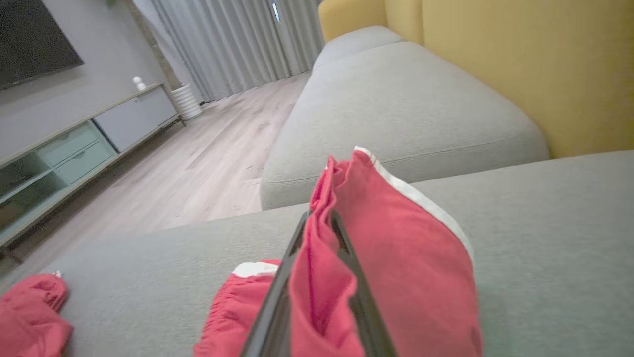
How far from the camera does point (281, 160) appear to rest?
537mm

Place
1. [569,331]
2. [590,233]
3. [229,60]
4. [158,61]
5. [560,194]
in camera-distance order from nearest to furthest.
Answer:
[569,331] → [590,233] → [560,194] → [158,61] → [229,60]

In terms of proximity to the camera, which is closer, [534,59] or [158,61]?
[534,59]

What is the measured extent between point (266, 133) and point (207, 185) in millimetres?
605

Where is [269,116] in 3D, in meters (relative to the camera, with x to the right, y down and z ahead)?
(-0.408, -0.693, 2.076)

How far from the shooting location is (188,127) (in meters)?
2.675

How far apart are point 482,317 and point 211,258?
0.932 ft

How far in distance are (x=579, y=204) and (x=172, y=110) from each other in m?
3.085

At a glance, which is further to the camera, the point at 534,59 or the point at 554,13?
the point at 534,59

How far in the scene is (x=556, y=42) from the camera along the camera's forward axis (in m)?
0.376

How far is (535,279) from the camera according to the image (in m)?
0.177

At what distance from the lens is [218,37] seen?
3077 millimetres

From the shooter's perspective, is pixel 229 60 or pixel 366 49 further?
pixel 229 60

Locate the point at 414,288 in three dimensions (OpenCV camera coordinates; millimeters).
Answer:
(48, 44, 119)

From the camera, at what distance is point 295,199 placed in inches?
19.47

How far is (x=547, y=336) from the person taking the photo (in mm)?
148

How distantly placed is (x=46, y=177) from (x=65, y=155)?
184mm

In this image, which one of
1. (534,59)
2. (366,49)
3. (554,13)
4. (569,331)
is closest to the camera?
(569,331)

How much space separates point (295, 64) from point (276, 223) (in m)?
3.371

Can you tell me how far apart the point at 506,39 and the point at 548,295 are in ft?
1.931

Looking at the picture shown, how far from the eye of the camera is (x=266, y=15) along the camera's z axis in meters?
2.899

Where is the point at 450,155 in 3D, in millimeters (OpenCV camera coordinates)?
(231, -73, 420)

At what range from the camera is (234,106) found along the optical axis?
2806 millimetres
